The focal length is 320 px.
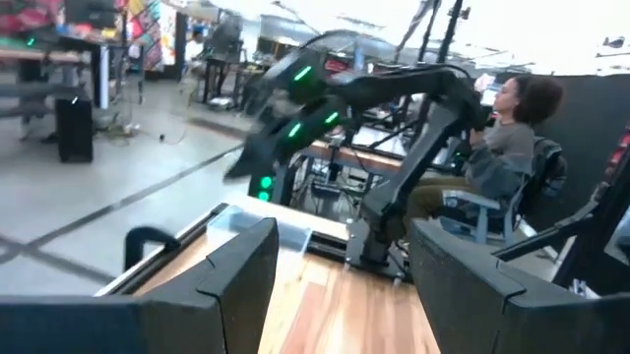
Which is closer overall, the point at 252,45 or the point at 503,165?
the point at 503,165

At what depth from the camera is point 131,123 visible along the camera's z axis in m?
4.146

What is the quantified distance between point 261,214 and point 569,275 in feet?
2.024

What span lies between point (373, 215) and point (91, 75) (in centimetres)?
450.8

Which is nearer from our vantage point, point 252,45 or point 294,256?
point 294,256

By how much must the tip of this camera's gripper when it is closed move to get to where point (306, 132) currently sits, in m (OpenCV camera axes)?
(-0.026, -0.090, 0.373)

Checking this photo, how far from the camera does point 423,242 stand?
92 millimetres

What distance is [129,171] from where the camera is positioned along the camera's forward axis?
2.921 m

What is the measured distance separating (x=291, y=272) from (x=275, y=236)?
523 mm

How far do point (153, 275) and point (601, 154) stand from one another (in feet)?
11.313

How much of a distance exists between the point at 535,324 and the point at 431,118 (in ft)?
2.045

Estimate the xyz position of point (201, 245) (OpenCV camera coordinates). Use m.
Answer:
(-0.231, 0.131, 0.635)

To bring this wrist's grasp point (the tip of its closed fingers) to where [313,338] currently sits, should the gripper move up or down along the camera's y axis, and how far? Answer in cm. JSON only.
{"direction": "down", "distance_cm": 22.2}

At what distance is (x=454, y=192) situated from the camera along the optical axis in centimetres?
184.2

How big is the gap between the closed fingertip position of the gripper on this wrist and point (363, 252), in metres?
0.602

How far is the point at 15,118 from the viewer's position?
3.333 meters

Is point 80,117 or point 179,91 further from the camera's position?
point 179,91

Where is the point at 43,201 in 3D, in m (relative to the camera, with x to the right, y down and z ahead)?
(-1.888, 0.149, 2.177)

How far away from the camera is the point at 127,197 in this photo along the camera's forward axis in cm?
247.8

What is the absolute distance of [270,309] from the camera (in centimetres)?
51.8

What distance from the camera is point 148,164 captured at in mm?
3158

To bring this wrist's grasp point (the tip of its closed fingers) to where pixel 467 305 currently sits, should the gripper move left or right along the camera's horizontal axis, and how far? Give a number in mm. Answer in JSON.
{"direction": "right", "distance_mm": 24}

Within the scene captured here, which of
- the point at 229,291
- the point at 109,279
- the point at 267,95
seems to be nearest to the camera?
the point at 229,291

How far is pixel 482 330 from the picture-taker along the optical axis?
0.067 meters

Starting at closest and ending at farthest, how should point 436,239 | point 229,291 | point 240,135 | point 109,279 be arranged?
point 229,291
point 436,239
point 109,279
point 240,135

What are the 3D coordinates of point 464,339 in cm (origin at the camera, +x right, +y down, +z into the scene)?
(3.5, 3.8, 7.4)

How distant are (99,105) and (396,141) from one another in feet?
12.584
